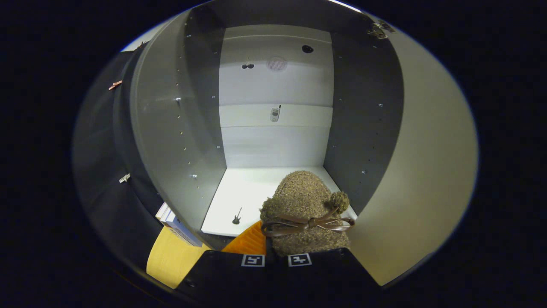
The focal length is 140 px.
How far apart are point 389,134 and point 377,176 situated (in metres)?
0.035

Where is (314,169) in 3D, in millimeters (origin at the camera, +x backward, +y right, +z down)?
(-173, 47, 14)

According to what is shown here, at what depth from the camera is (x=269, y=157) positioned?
0.167 metres

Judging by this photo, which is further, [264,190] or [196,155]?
[264,190]

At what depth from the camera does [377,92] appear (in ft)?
0.218

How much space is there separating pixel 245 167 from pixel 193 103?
111mm

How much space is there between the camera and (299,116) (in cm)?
14.2

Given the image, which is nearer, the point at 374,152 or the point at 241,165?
the point at 374,152

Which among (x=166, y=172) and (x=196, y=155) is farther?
(x=196, y=155)

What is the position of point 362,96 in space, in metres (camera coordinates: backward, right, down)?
(-0.085, 0.068, -0.057)

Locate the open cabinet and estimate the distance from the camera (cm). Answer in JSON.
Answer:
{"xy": [273, 145], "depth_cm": 15.8}

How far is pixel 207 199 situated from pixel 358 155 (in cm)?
13.4

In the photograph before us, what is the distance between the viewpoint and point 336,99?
126 mm

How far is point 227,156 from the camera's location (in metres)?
0.162

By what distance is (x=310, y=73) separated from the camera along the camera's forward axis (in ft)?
0.384

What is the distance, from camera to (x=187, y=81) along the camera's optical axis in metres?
0.063

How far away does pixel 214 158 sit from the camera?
5.03 inches

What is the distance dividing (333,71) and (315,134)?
8.9 cm
